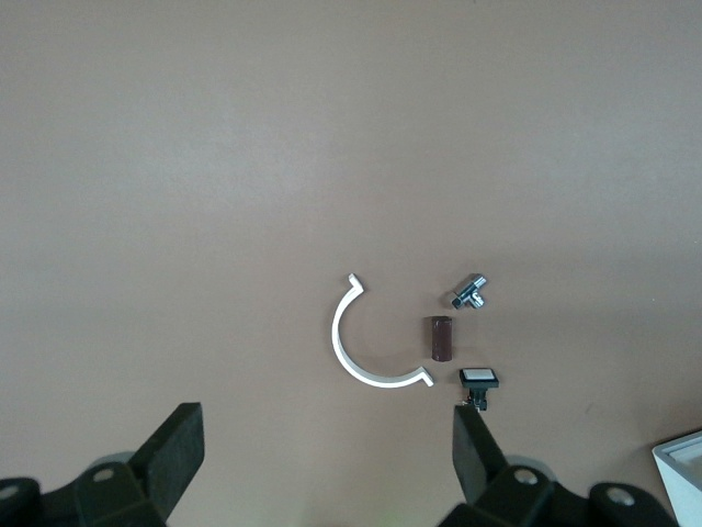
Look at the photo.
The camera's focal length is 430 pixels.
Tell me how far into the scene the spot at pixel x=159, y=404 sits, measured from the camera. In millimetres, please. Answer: 668mm
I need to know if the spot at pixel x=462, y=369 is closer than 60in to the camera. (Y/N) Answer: Y
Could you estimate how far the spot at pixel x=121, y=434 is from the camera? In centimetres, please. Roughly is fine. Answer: 68cm
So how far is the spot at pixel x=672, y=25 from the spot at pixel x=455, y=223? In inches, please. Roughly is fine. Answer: 15in
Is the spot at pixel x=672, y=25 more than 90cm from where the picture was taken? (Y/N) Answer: N
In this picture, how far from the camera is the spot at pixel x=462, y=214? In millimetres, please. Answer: 603mm
